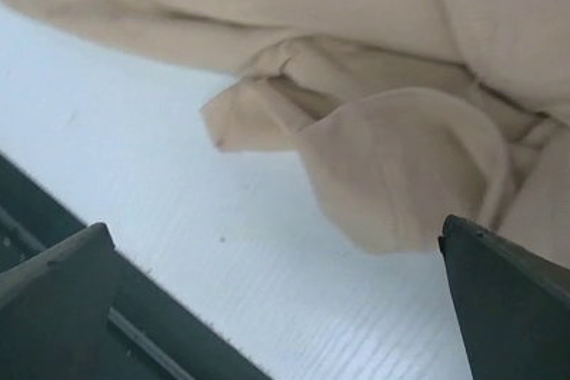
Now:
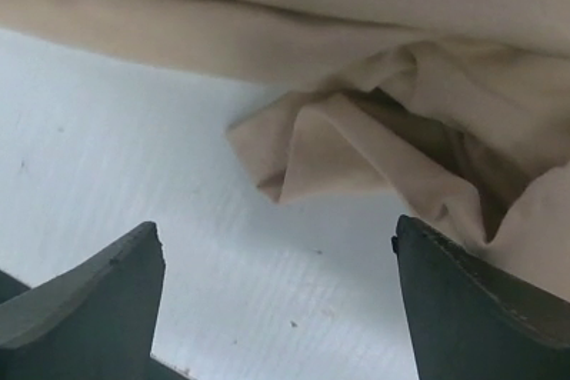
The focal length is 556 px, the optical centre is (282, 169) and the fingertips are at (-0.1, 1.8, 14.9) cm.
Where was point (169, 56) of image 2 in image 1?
[168, 53]
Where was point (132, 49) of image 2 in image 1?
[146, 48]
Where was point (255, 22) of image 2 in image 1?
[216, 31]
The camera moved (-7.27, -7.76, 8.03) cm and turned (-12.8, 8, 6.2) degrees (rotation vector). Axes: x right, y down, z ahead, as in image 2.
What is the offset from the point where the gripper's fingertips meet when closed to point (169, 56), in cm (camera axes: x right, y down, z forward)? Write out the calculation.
Same point in image 1: (168, 53)
Lens distortion: small
With the camera's turn undone = (168, 53) rotated by (12.8, -8, -6.2) degrees = (51, -74)
Shift in y = -74 - 56 = -130 px
Pixels from centre = -74 - 169 = -243 px
Depth = (focal length * move down - pixels from centre * move ahead) / shift = (556 * (-7.76) - (-243) * 8.03) / (-130) = (-4314.56 - (-1951.29)) / (-130) = -2363.27 / (-130) = 18.2 cm
Right of the camera = (x - centre x) * depth / focal length = (169 - 282) * 18.2 / 556 = -3.7 cm
Down from the camera = (y - centre y) * depth / focal length = (56 - 169) * 18.2 / 556 = -3.7 cm
From the fingertips = (right, down, depth) - fingertips = (-3.7, -3.7, 18.2) - (-0.1, 1.8, 14.9) = (-3.6, -5.5, 3.3) cm
Is that point where the fingertips would close? no
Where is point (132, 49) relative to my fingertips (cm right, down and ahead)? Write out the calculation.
Same point in image 1: (146, 48)
Lens distortion: small
With the camera's turn undone = (146, 48) rotated by (12.8, -8, -6.2) degrees = (24, -78)
Shift in y = -78 - 49 = -127 px
Pixels from centre = -78 - 169 = -247 px
Depth = (focal length * move down - pixels from centre * move ahead) / shift = (556 * (-7.76) - (-247) * 8.03) / (-127) = (-4314.56 - (-1983.41)) / (-127) = -2331.15 / (-127) = 18.4 cm
Right of the camera = (x - centre x) * depth / focal length = (132 - 282) * 18.4 / 556 = -5.0 cm
Down from the camera = (y - centre y) * depth / focal length = (49 - 169) * 18.4 / 556 = -4.0 cm
From the fingertips = (right, down, depth) - fingertips = (-5.0, -4.0, 18.4) - (-0.1, 1.8, 14.9) = (-4.9, -5.8, 3.5) cm
Is that point where the fingertips would close? no
